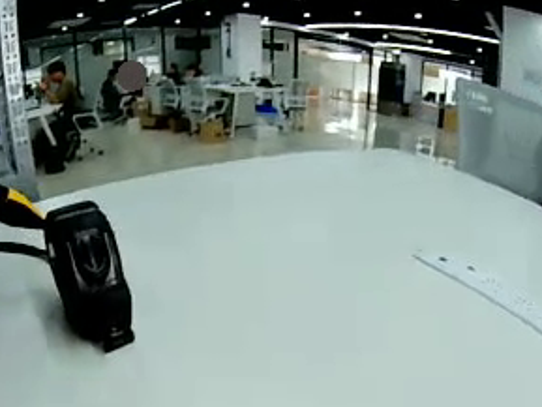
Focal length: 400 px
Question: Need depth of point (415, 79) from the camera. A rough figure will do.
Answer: I'd estimate 587 centimeters.

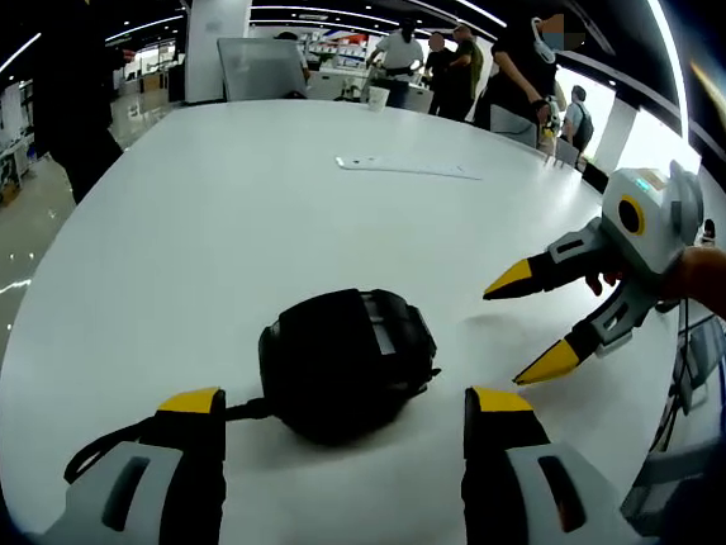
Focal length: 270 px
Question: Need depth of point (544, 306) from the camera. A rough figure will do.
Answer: I'd estimate 27 centimeters.

